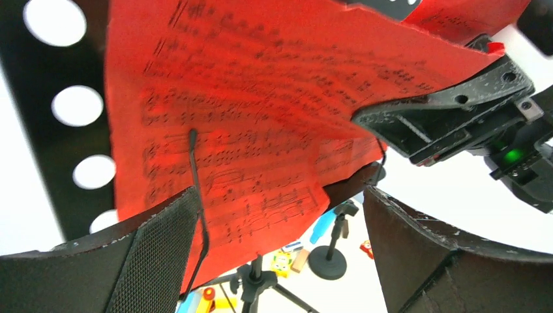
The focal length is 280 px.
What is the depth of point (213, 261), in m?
0.247
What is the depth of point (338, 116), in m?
0.231
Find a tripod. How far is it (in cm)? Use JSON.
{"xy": [256, 280], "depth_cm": 44.2}
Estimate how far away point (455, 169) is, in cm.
82.3
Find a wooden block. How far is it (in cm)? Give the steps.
Pixel: (300, 260)
Endpoints: (294, 271), (305, 249)
Size in the image = √((305 - 294)² + (271 - 249)²) = 25 px
Physical size ≈ 7.3 cm
Distance from the camera = focal length · physical size / size in the image = 280 · 7.3 / 25 = 81.8 cm
